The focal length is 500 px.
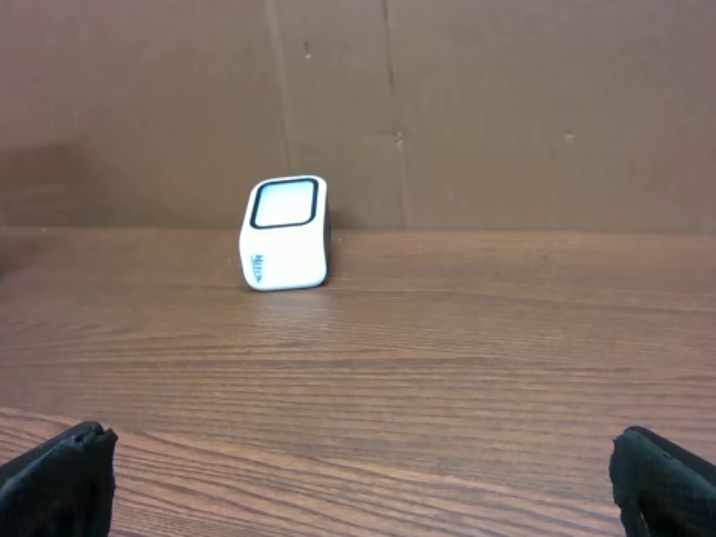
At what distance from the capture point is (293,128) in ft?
2.074

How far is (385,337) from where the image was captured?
436 millimetres

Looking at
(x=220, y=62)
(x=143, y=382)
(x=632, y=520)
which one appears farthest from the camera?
(x=220, y=62)

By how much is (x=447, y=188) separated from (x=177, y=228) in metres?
0.408

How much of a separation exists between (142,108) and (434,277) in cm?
46.9

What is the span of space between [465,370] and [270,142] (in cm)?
41.0

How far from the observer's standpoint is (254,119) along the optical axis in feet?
2.105

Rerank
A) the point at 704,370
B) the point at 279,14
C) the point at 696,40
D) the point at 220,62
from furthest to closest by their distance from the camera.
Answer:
the point at 220,62 > the point at 279,14 > the point at 696,40 > the point at 704,370

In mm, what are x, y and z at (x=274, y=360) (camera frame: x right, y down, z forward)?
(-70, 78, 426)

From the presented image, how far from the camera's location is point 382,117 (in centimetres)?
59.0

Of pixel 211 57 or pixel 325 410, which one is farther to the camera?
pixel 211 57

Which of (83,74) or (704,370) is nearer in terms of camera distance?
(704,370)

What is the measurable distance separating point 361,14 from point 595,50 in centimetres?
24.8

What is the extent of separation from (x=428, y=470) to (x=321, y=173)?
43.3 cm

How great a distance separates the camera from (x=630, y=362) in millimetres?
367

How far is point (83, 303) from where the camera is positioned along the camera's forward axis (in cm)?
56.7

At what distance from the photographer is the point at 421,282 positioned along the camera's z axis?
51.7cm

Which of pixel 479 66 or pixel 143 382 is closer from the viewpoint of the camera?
pixel 143 382

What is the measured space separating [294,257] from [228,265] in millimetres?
134

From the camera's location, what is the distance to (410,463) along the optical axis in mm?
311

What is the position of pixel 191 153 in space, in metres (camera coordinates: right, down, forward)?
(-0.229, -0.160, 0.696)

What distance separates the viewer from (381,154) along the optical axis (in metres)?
0.611

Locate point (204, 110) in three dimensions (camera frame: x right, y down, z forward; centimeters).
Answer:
(-20.1, -20.8, 65.9)
